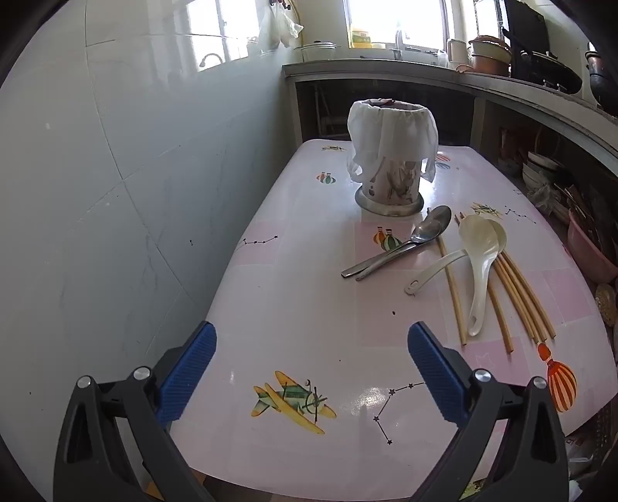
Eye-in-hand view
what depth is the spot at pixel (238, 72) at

60cm.

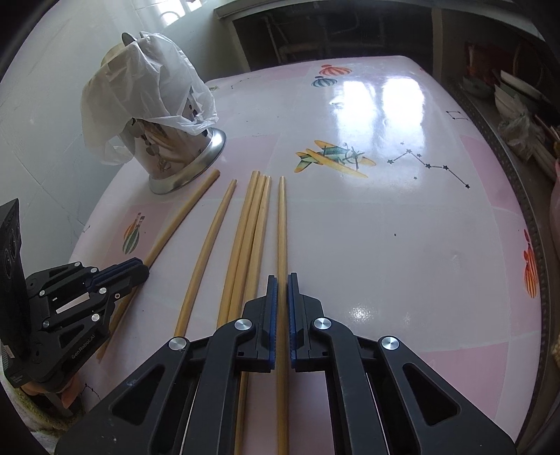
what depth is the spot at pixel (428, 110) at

19cm.

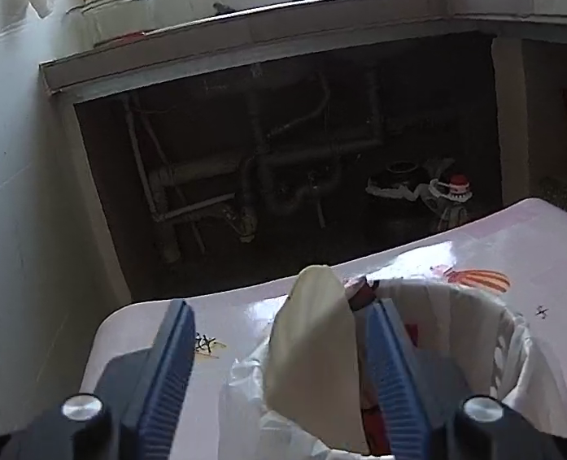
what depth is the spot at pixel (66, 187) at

105cm.

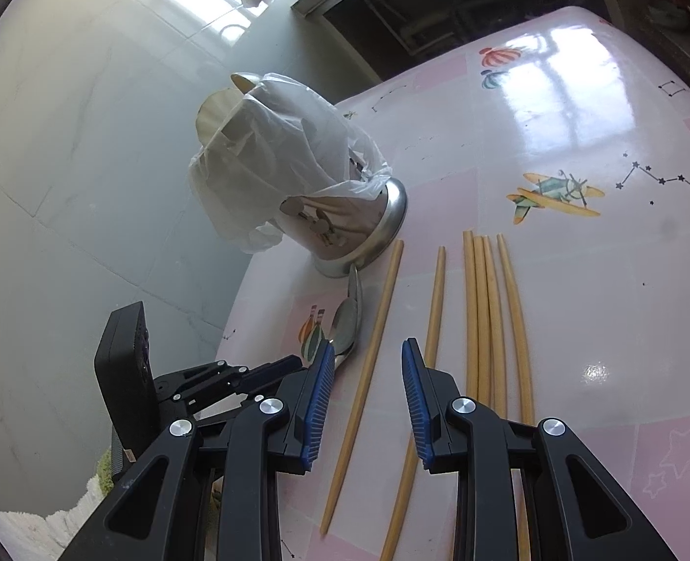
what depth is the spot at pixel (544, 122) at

19cm.

